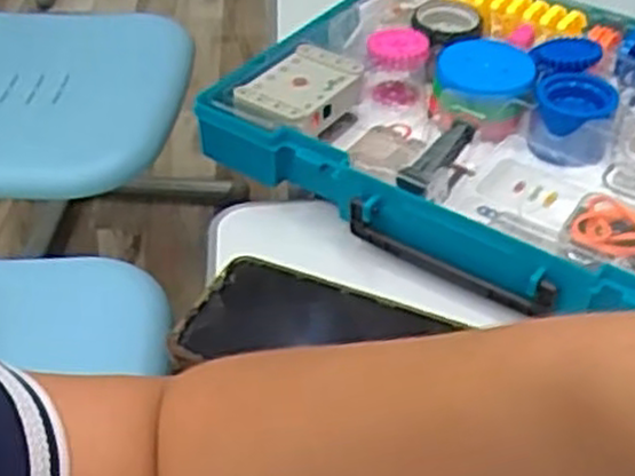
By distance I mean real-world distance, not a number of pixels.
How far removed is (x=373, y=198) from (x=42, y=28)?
0.82m

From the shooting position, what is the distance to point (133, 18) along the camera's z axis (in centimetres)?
113.6

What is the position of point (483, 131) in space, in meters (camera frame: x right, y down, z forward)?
(0.098, -0.063, 0.492)

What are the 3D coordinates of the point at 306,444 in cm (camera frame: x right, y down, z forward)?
(-0.3, 5.6, 22.7)

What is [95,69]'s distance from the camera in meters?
1.10

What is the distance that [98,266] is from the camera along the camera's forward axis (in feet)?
2.83

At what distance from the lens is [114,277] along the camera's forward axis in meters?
0.87

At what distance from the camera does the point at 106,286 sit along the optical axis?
868 millimetres

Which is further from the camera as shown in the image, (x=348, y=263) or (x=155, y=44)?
(x=155, y=44)

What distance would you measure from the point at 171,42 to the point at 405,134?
2.109 ft

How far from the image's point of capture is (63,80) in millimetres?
1102

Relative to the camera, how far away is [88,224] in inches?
56.03

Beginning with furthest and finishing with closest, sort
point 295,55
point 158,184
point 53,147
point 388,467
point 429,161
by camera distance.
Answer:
point 158,184
point 53,147
point 295,55
point 429,161
point 388,467

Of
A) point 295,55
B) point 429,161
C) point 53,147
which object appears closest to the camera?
point 429,161

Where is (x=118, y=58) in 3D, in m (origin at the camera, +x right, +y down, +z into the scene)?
(-0.258, -0.232, 1.104)

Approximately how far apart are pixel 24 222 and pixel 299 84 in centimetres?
108.8

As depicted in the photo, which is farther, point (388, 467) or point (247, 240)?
point (247, 240)

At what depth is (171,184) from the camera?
1.44 metres

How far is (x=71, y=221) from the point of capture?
4.761 ft

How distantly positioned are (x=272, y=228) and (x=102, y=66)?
0.69m

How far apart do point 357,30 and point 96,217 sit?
954 millimetres

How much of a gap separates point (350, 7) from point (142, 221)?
0.94 metres

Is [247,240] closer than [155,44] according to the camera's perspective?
Yes
